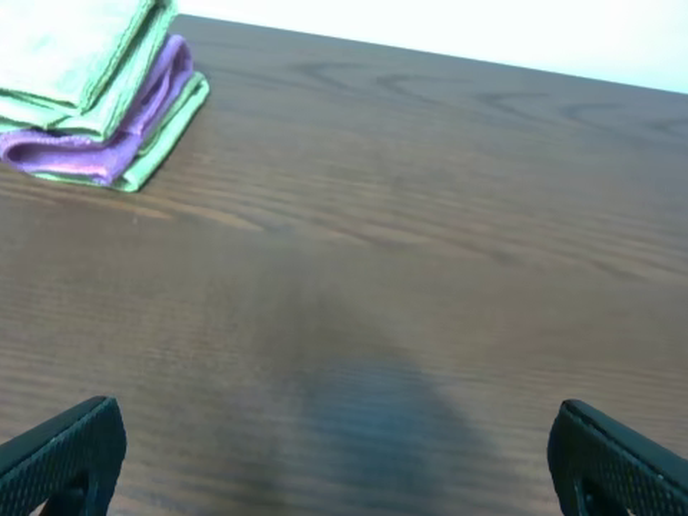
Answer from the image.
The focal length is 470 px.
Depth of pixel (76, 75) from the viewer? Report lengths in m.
0.273 m
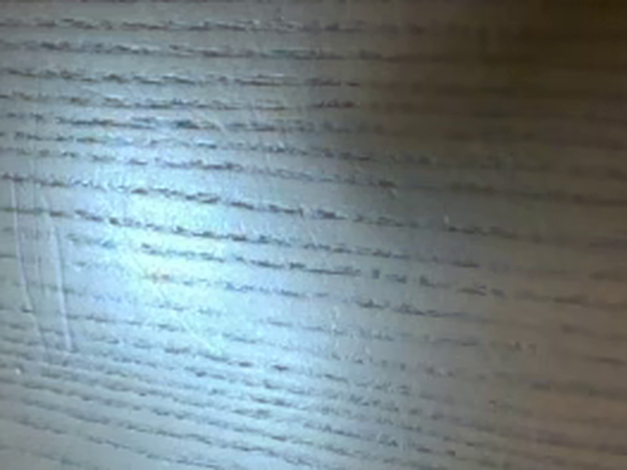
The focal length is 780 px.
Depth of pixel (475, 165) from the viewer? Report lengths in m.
0.117 m
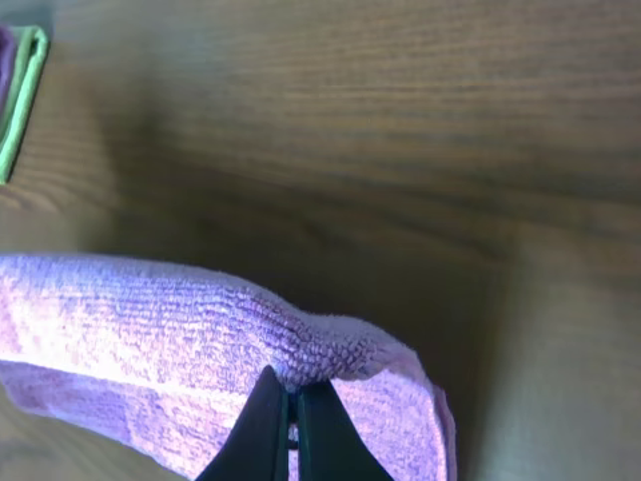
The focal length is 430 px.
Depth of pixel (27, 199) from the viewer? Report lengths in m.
0.372 m
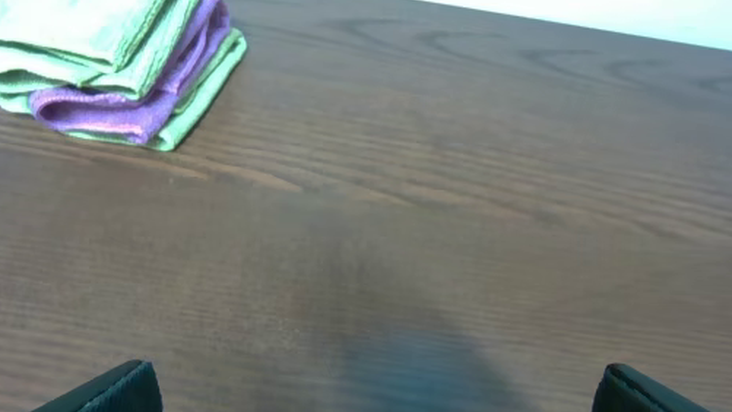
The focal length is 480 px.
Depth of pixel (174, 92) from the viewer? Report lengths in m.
0.319 m
